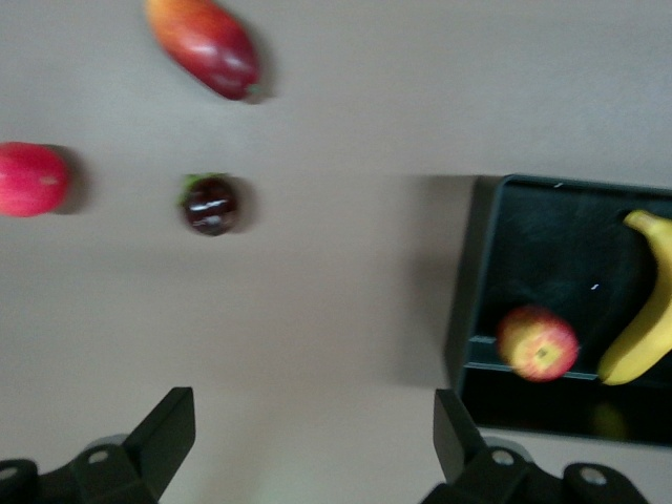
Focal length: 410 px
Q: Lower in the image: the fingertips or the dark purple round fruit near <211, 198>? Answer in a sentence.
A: The fingertips are lower in the image.
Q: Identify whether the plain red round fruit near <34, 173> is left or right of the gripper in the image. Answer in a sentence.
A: Relative to the gripper, the plain red round fruit near <34, 173> is on the left.
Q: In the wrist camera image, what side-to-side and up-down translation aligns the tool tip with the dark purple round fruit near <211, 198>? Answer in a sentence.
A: For the TCP to aim directly at the dark purple round fruit near <211, 198>, the required in-plane correction is 114 millimetres to the left and 97 millimetres up.
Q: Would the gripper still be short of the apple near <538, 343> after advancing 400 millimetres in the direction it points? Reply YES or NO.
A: NO.
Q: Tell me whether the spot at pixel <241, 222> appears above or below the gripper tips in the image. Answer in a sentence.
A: The spot at pixel <241, 222> appears above the gripper tips in the image.
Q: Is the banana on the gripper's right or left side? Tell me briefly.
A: The banana lies to the gripper's right.
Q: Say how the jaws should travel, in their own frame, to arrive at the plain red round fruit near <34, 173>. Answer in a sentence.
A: It's 285 millimetres to the left, 122 millimetres up and 237 millimetres forward in the gripper's frame.
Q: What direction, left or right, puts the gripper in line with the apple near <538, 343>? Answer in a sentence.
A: The side of the gripper that the apple near <538, 343> is on is the right.
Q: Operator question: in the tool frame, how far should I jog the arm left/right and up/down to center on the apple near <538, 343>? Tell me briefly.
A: You'd move 205 millimetres to the right and 44 millimetres down.
